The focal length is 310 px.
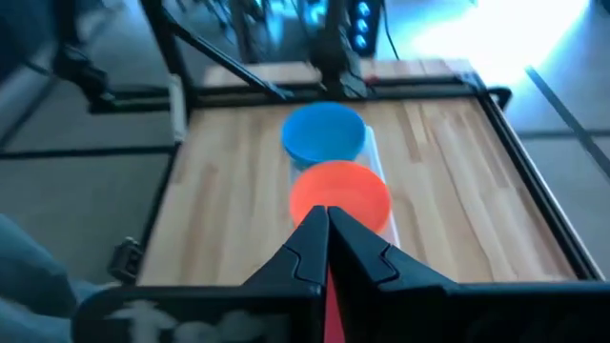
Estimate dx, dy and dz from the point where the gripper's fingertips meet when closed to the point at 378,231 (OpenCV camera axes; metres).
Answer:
(0.073, 0.049, 0.236)

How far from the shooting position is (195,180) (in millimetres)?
662

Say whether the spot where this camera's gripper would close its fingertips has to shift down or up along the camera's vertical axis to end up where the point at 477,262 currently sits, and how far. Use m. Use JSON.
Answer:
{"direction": "down", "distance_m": 0.136}

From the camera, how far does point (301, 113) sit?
0.48 m

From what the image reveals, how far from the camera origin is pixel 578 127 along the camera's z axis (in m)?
1.86

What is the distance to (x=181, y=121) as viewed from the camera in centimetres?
74.5

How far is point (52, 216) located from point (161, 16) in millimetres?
1535

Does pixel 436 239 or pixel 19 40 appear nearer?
pixel 436 239

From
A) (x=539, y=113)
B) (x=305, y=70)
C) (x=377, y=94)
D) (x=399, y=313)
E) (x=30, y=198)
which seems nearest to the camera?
(x=399, y=313)

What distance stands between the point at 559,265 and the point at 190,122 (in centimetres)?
80.5

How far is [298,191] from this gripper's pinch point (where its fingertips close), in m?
0.29

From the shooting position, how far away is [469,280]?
1.633 feet

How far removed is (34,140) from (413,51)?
9.126ft

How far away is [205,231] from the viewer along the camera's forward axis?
22.94 inches

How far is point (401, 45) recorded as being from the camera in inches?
101.07

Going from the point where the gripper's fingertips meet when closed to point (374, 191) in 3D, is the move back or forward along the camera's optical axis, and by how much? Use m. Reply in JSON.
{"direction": "forward", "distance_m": 0.278}

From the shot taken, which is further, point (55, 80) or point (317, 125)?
point (55, 80)

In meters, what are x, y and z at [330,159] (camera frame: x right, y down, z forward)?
(0.041, -0.016, 0.481)

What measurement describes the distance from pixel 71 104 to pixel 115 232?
50.89 inches

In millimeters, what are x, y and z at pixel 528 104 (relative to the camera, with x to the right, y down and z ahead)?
(1475, -430, 2020)

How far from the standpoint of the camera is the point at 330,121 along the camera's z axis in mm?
491

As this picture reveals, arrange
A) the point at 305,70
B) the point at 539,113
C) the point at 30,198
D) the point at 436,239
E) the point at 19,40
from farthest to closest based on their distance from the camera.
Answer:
1. the point at 19,40
2. the point at 539,113
3. the point at 30,198
4. the point at 305,70
5. the point at 436,239

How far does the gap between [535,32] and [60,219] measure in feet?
12.07

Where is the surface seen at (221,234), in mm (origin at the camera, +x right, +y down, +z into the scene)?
(-152, 121, 576)

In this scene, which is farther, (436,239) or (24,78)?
(24,78)

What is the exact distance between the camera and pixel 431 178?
630 millimetres

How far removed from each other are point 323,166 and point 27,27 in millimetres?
3255
